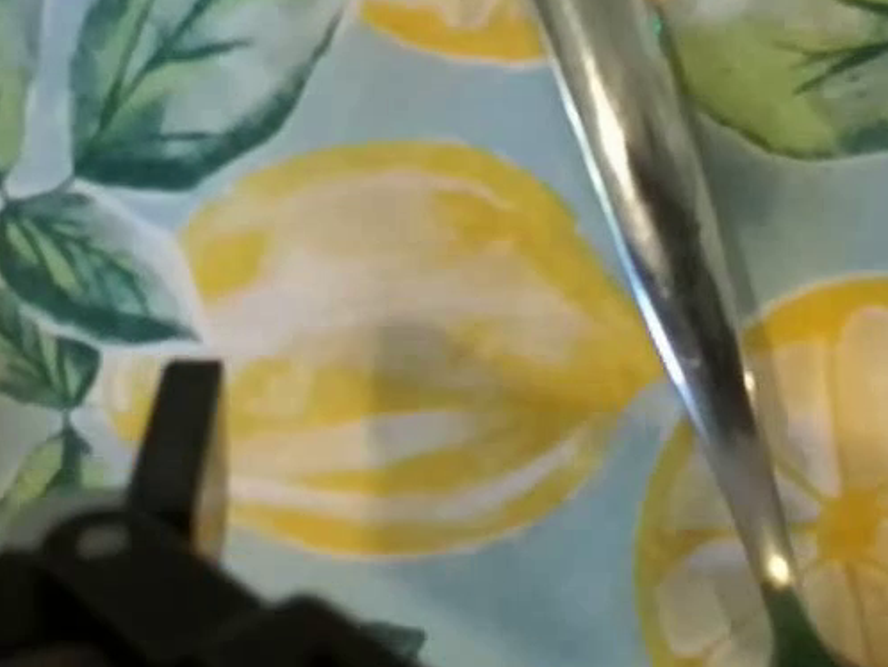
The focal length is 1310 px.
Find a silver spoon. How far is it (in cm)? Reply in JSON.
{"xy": [596, 16], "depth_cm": 19.0}
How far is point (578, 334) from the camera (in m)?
0.199
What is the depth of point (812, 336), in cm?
19.5
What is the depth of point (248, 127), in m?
0.201
